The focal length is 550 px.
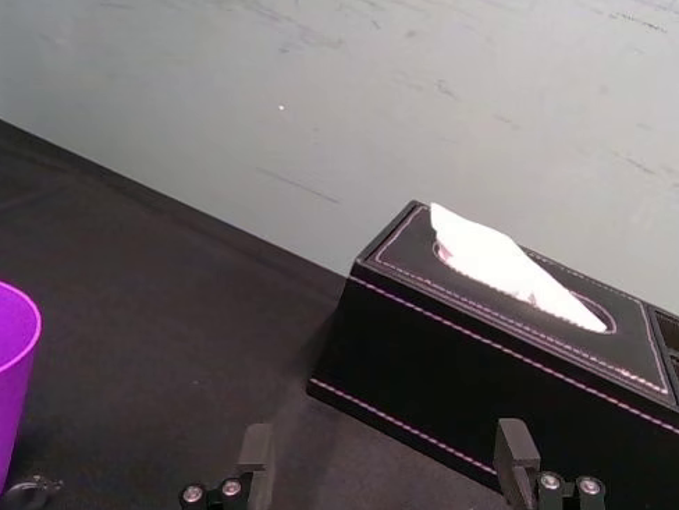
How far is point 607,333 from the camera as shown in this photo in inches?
11.74

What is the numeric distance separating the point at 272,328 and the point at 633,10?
1.550 ft

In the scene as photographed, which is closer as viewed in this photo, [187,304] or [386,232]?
[386,232]

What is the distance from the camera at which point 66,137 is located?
0.835 m

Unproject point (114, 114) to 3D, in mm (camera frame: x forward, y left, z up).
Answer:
(790, 321, 200)

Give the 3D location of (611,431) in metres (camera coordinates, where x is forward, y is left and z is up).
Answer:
(0.265, -0.135, -0.087)

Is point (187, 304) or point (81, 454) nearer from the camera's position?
point (81, 454)

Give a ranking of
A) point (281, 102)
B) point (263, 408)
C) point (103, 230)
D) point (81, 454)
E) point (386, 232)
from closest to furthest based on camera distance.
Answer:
point (81, 454) < point (263, 408) < point (386, 232) < point (103, 230) < point (281, 102)

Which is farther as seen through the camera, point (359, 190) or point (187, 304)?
point (359, 190)

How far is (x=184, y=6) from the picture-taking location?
70.0 centimetres

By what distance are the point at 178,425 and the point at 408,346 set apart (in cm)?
12.5

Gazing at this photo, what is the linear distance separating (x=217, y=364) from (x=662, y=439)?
0.785 ft

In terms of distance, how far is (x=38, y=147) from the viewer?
495 millimetres

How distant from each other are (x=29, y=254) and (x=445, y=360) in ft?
0.904

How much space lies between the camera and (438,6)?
0.595 meters

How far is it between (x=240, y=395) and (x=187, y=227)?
0.188 m

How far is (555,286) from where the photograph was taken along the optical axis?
30.7cm

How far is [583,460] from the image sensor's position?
0.907 feet

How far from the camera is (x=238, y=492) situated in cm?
15.0

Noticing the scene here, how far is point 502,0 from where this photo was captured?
1.874 ft

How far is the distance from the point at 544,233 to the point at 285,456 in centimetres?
45.7

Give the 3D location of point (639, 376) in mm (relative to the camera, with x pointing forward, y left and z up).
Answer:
(267, -149, -61)

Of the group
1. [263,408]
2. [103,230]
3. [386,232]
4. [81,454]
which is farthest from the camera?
[103,230]
